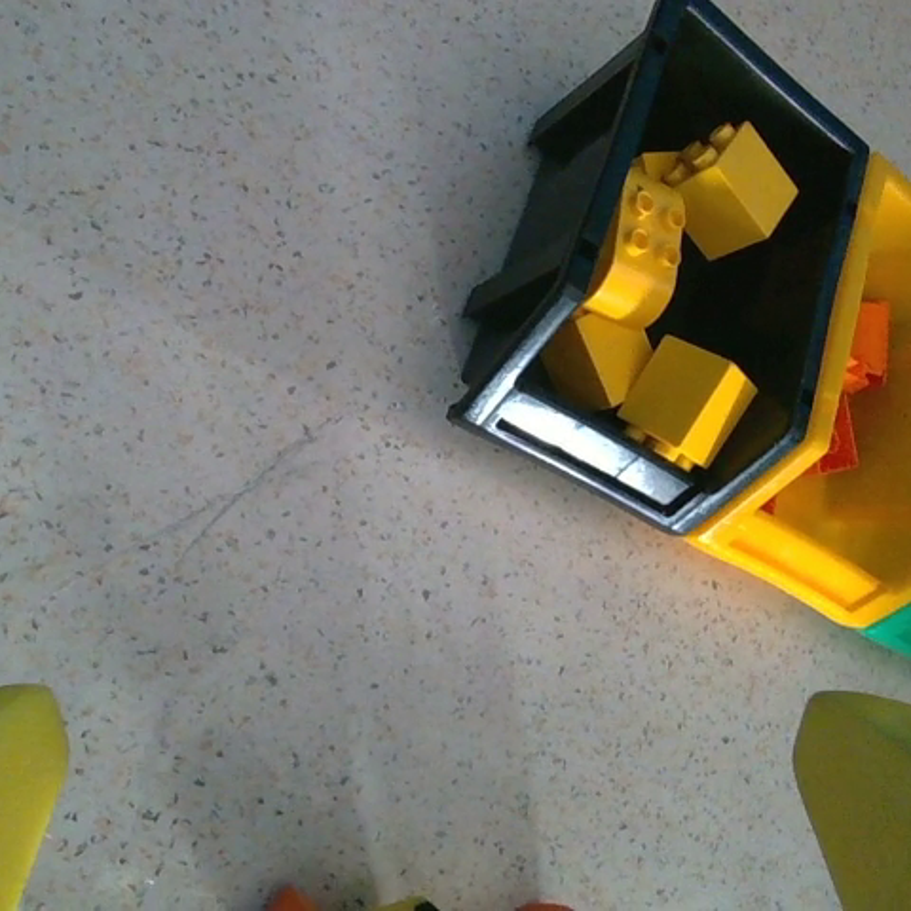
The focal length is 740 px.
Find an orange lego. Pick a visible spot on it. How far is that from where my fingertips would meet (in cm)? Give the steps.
Where the fingertips would meet: at (427, 725), depth ~ 9.3 cm
Orange lego: at (631, 293), depth ~ 28.7 cm
Ahead = object depth - fingertip depth = 28.7 - 9.3 = 19.4 cm
Right of the fingertips ~ 8.2 cm
Down from the fingertips ~ -9.7 cm
Straight-line distance = sqrt(ahead**2 + right**2 + down**2) = sqrt(19.4**2 + 8.2**2 + (-9.7)**2) = 23.2 cm
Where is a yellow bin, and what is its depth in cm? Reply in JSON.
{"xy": [858, 541], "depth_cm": 36.5}
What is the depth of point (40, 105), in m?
0.248
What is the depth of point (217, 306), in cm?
26.7
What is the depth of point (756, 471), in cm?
28.8
